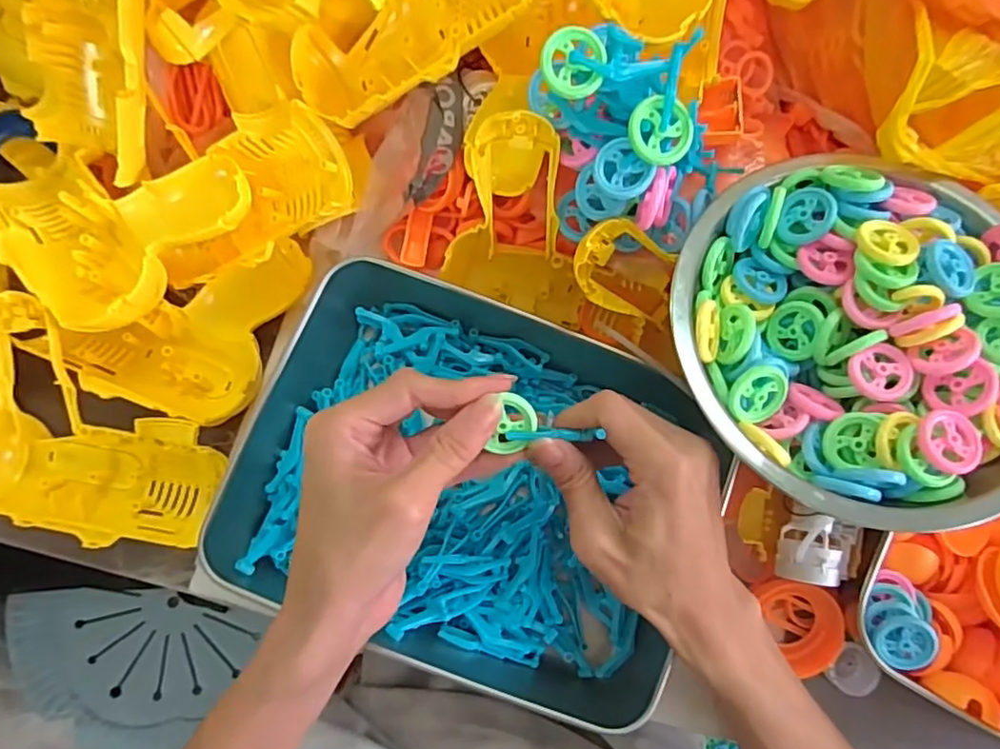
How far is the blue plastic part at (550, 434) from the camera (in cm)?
27.8
